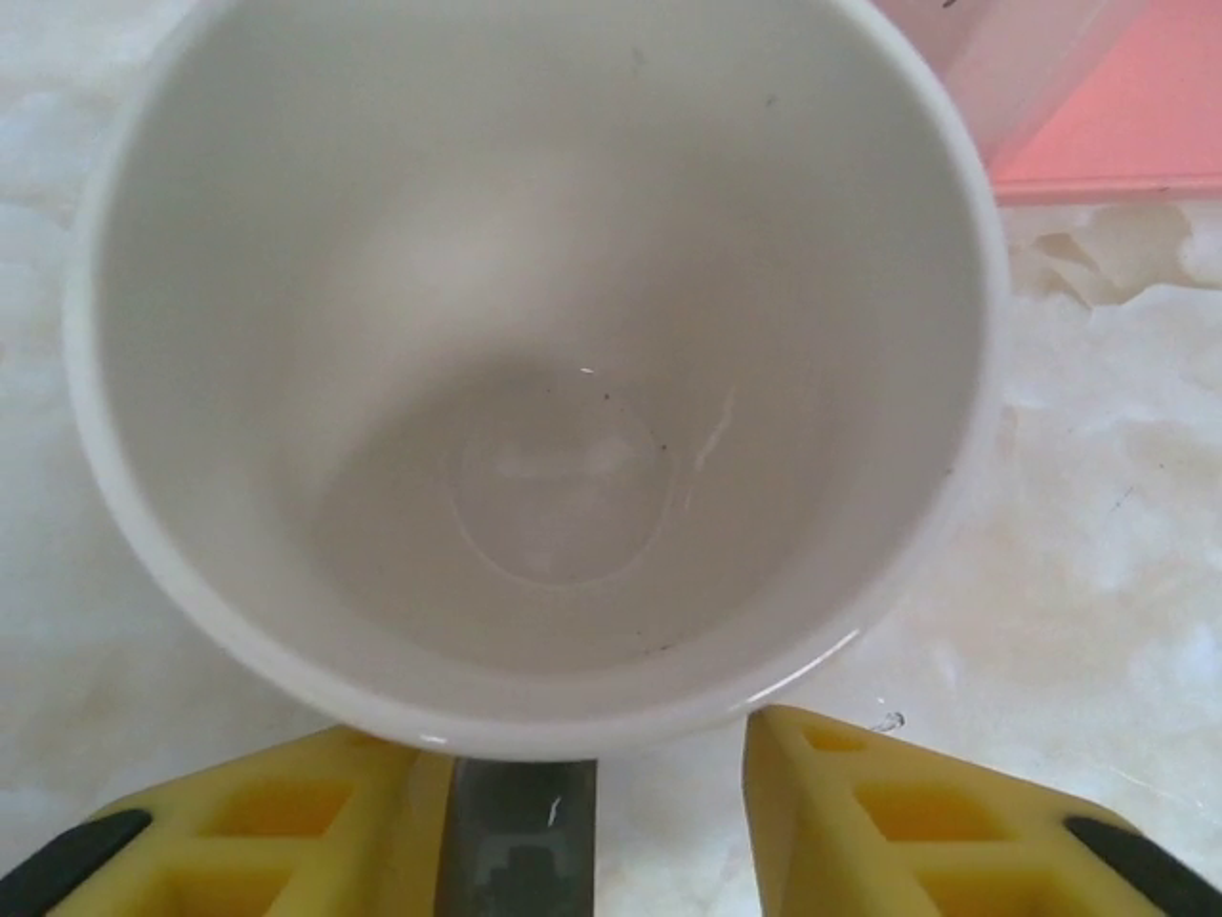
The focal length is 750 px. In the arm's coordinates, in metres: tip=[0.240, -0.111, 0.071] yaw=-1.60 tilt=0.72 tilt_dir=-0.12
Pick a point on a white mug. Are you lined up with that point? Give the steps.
White mug: pixel (531, 348)
Spot straight below the gripper: (604, 739)
Gap right in the picture ≈ -0.012 m
Gap up in the picture ≈ 0.070 m
Picture right, in the arm's axes = (cos(yaw), sin(yaw)) = (cos(-1.60), sin(-1.60)) = (-0.029, -1.000)
Picture up, in the arm's axes = (-sin(yaw), cos(yaw)) = (1.000, -0.029)
Move = gap right × picture right + gap up × picture up = -0.012 × (-0.029, -1.000) + 0.070 × (1.000, -0.029) = (0.070, 0.010) m
New position = tip + move = (0.240, -0.111) + (0.070, 0.010) = (0.310, -0.101) m
Length of the move = √(0.070² + 0.010²) = 0.071 m
Lined up (within 0.02 m)? 0.071 ≥ 0.02, so no
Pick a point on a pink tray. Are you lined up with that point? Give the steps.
Pink tray: pixel (1135, 134)
Spot straight below the gripper: (604, 739)
Gap right in the picture ≈ 0.137 m
Gap up in the picture ≈ 0.137 m
Picture right, in the arm's axes = (cos(yaw), sin(yaw)) = (cos(-1.60), sin(-1.60)) = (-0.029, -1.000)
Picture up, in the arm's axes = (-sin(yaw), cos(yaw)) = (1.000, -0.029)
Move = gap right × picture right + gap up × picture up = 0.137 × (-0.029, -1.000) + 0.137 × (1.000, -0.029) = (0.133, -0.141) m
New position = tip + move = (0.240, -0.111) + (0.133, -0.141) = (0.373, -0.252) m
Length of the move = √(0.133² + (-0.141)²) = 0.194 m
Lined up (within 0.02 m)? 0.194 ≥ 0.02, so no
